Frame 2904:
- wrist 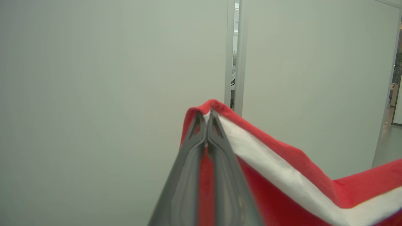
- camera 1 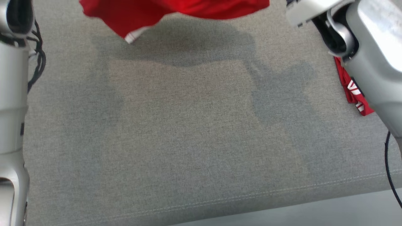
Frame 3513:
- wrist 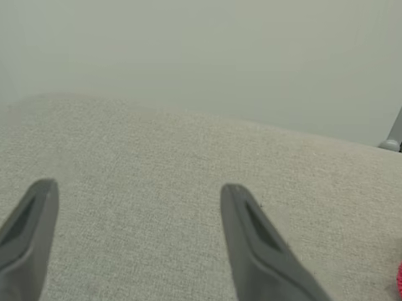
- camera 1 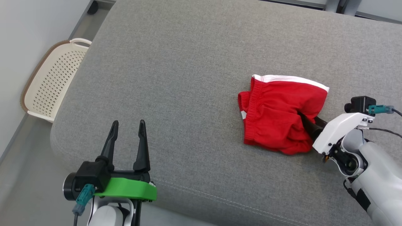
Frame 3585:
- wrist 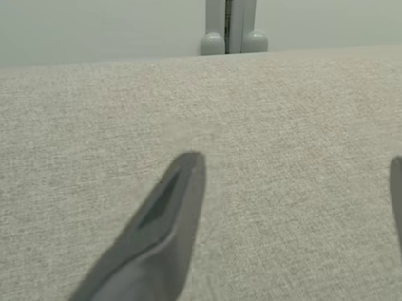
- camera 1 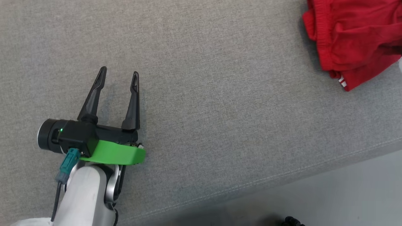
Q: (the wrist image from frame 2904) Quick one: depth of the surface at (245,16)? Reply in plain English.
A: The surface at (245,16) lies at roughly 47.0 centimeters from the camera.
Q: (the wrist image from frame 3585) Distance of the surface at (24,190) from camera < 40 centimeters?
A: yes
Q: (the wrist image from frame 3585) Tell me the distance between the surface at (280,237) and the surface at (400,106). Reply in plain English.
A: Straight-line distance, the surface at (280,237) to the surface at (400,106): 14.8 centimeters.
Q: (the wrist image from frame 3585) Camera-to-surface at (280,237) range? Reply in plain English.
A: From where the picture was taken, the surface at (280,237) is about 18.2 centimeters away.
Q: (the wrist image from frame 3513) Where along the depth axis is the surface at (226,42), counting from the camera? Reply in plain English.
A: The surface at (226,42) lies at roughly 85.6 centimeters from the camera.
